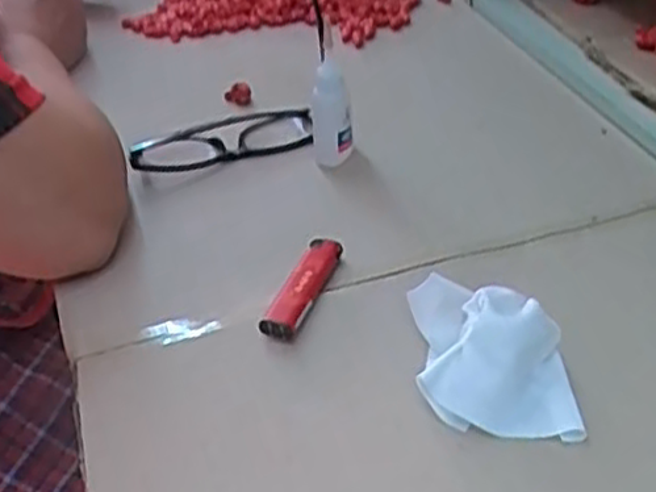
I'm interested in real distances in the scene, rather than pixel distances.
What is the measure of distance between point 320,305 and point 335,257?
37 millimetres

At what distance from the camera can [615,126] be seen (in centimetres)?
58.2

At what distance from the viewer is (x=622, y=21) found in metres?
0.665

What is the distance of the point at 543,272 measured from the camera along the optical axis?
482 mm

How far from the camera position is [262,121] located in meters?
0.604

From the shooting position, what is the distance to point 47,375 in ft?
2.102

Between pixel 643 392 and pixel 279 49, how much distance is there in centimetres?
41.0

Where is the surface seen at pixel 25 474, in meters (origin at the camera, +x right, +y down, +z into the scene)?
(-0.202, 0.152, 0.598)

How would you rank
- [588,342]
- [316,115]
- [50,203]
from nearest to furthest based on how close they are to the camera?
[588,342], [50,203], [316,115]

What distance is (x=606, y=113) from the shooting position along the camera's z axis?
1.940 feet

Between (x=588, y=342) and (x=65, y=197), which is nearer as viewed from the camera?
(x=588, y=342)

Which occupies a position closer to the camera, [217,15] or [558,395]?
[558,395]

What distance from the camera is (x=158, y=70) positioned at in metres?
0.720

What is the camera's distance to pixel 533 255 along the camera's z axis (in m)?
0.492

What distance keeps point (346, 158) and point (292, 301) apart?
152 mm

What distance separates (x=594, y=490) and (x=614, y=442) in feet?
0.092

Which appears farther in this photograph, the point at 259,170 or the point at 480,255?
the point at 259,170

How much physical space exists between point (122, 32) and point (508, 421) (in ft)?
1.605

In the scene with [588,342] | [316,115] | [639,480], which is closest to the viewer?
[639,480]

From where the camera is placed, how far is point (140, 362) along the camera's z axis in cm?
44.6

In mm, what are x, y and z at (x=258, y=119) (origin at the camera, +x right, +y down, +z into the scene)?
(-47, -85, 602)

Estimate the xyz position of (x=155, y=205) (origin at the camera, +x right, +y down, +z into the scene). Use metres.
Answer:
(-0.105, -0.025, 0.549)

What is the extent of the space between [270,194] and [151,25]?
0.273 m
